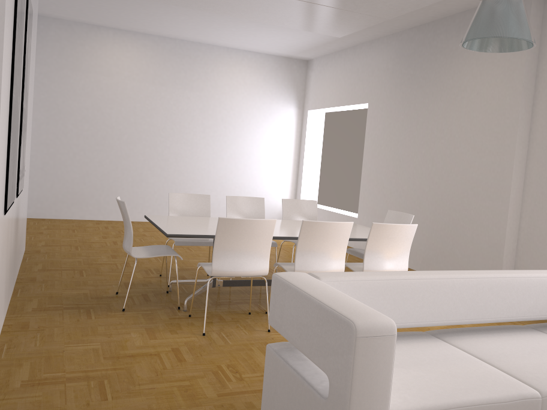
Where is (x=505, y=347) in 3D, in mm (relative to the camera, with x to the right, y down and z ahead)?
(1197, 736, 2729)

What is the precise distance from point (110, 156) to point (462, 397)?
8.74 meters

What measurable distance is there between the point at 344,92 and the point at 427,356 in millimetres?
7585

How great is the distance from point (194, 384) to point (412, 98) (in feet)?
18.9

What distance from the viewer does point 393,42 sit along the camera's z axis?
8204 millimetres

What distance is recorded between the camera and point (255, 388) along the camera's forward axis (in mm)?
3254

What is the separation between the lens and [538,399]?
222 centimetres

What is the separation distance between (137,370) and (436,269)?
4.77 meters

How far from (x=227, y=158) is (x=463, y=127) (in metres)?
5.18

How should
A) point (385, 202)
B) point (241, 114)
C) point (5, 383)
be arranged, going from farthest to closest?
point (241, 114) > point (385, 202) > point (5, 383)

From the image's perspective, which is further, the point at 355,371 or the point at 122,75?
the point at 122,75

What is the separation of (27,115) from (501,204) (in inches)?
209

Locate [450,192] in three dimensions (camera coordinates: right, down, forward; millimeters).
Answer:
(2300, -168, 6873)

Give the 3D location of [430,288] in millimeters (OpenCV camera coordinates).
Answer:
(816, 435, 2759)

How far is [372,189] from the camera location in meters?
8.57

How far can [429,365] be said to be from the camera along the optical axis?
240 cm

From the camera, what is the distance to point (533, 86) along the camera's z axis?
5.90 meters

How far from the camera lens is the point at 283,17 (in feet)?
23.5

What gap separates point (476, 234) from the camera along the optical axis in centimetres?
641

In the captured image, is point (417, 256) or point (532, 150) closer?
point (532, 150)

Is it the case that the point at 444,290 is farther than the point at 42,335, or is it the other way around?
the point at 42,335

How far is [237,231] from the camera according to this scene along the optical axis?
4.09 meters

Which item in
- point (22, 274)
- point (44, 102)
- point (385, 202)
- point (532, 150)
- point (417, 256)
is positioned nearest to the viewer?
point (22, 274)
